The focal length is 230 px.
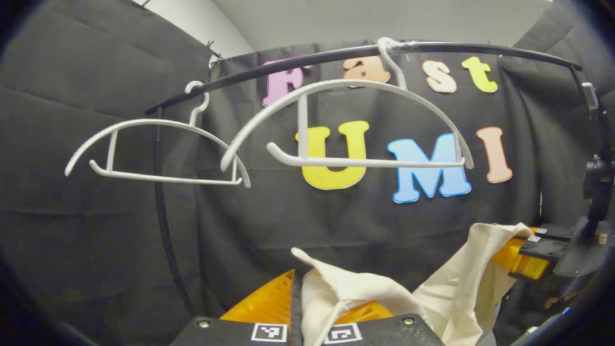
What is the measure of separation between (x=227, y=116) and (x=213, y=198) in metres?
0.495

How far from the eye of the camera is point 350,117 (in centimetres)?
95.4

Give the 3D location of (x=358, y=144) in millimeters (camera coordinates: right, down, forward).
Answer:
(217, -133, 902)

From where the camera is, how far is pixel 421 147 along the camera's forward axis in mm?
832

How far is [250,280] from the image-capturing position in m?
0.785

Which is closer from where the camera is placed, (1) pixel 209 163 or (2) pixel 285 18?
(1) pixel 209 163

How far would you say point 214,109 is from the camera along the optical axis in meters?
1.090

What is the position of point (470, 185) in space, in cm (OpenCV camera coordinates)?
(65.8, 7.1, 71.8)

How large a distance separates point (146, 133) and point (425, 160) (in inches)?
45.78

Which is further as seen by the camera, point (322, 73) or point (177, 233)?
point (322, 73)

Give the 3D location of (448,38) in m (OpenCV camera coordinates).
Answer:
(1.830, -1.906, 1.876)

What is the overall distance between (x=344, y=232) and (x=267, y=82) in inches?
36.97

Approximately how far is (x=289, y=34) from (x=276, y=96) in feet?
6.600

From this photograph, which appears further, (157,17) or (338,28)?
(338,28)

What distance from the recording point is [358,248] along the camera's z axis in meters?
0.753

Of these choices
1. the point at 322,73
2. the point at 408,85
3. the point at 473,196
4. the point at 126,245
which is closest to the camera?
the point at 126,245

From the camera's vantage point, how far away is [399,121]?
894 millimetres

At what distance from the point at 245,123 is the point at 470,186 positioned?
1084mm

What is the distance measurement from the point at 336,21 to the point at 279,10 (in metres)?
0.713

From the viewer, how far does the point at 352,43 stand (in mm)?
1095

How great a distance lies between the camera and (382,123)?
91.0 centimetres

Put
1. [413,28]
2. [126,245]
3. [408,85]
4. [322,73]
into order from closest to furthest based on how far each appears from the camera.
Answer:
1. [126,245]
2. [408,85]
3. [322,73]
4. [413,28]

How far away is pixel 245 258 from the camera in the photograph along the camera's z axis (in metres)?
0.807
